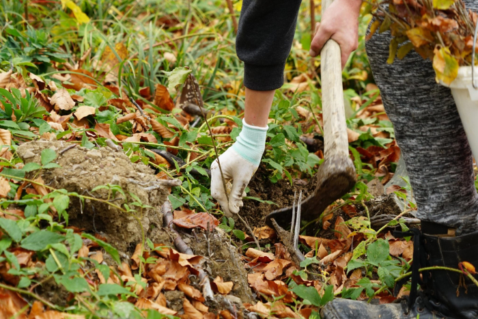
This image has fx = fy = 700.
The span of the dry beech leaf located at <197, 221> along its longest direction is 3.2 inches.
The longest side of the clay soil clump is approximately 9.9 inches.
From one end to the other, the green leaf located at <41, 240> is roughly 2.4 inches.
The dry beech leaf located at <197, 221> lies at roughly 48.0 inches from the camera.
